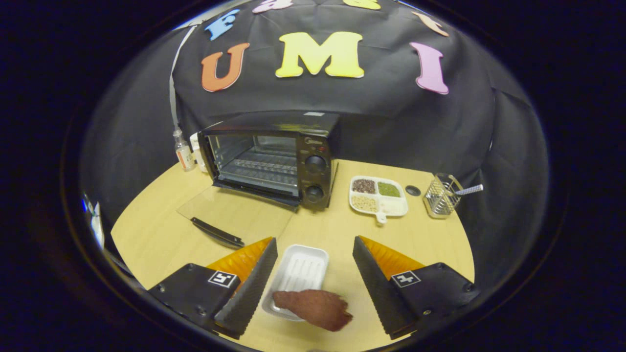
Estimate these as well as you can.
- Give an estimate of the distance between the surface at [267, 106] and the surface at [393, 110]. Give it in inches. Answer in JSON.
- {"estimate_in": 20.6}
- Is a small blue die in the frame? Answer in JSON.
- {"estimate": false}
